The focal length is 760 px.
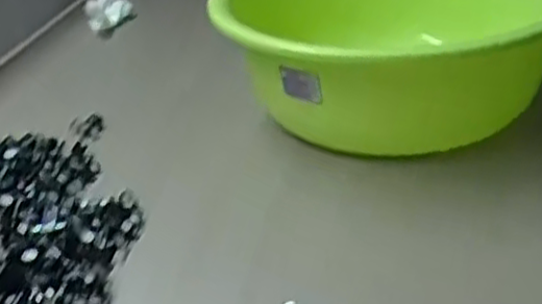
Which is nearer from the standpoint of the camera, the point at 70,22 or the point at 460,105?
the point at 460,105

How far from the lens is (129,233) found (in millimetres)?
585

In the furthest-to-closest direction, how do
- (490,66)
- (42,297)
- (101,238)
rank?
(490,66), (101,238), (42,297)

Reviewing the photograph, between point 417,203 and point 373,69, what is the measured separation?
16.8 cm

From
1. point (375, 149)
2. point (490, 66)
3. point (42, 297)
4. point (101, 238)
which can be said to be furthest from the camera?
point (375, 149)

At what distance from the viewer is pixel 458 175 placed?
684 mm

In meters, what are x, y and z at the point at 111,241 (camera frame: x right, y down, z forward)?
(-0.118, 0.066, 0.557)

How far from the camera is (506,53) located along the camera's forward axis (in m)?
0.600

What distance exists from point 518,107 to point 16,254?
0.461 metres

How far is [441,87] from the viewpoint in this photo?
631mm

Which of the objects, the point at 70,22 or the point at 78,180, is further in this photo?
the point at 70,22

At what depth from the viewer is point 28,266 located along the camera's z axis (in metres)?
0.516

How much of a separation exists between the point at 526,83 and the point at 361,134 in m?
0.155

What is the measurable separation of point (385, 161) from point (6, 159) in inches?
12.87

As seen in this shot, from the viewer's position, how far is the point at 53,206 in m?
0.570

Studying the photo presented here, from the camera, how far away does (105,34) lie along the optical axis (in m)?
1.006

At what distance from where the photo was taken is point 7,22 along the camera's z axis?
0.903 m

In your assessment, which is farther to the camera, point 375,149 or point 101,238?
point 375,149

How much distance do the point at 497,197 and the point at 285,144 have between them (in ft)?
0.648

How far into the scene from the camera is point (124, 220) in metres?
0.596

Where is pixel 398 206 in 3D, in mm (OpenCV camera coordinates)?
(119, 51, 710)

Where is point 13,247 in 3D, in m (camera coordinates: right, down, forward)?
(-0.179, 0.066, 0.523)

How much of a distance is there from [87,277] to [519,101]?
419 mm
